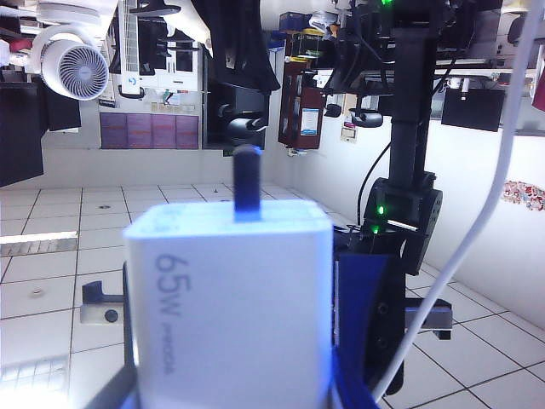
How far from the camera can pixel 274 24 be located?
5.28 metres

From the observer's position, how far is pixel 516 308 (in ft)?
11.74

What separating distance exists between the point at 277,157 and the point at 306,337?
22.510 feet

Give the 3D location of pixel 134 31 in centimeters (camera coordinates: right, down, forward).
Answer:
(-124.8, -149.9, 339.0)

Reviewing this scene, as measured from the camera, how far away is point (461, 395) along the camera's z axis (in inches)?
102.43

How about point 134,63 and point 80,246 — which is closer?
point 134,63

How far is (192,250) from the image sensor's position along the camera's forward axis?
0.246 feet

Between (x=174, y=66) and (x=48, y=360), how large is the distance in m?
3.96

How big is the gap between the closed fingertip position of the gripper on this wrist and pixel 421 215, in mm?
447

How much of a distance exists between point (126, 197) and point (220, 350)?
592.0 cm

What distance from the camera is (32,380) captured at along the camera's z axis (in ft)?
7.80

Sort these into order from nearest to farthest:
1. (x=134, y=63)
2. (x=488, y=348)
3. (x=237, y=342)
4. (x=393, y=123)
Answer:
(x=237, y=342) → (x=393, y=123) → (x=488, y=348) → (x=134, y=63)

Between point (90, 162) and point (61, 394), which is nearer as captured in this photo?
point (61, 394)

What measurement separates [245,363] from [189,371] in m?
0.01

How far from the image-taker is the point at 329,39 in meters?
5.30

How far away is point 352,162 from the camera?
5417 mm

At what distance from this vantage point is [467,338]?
3.17 metres

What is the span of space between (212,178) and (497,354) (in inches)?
181.40

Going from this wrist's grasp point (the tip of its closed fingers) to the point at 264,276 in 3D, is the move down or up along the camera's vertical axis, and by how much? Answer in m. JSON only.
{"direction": "up", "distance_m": 0.022}

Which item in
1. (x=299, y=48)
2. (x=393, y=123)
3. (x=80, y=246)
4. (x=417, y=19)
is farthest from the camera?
(x=299, y=48)

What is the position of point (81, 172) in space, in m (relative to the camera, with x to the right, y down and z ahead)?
(-2.871, -0.450, 5.697)

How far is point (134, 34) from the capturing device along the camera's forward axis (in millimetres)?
3401

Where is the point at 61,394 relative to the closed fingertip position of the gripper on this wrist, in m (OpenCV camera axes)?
(-1.274, 1.102, 2.209)

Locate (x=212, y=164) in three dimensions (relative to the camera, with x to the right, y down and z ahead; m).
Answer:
(-1.051, -0.635, 6.254)

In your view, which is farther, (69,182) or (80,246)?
(69,182)

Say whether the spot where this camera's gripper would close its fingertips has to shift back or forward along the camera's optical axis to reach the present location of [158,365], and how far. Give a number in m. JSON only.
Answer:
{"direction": "back", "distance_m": 0.019}

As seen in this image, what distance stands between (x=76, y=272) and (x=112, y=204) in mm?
1828
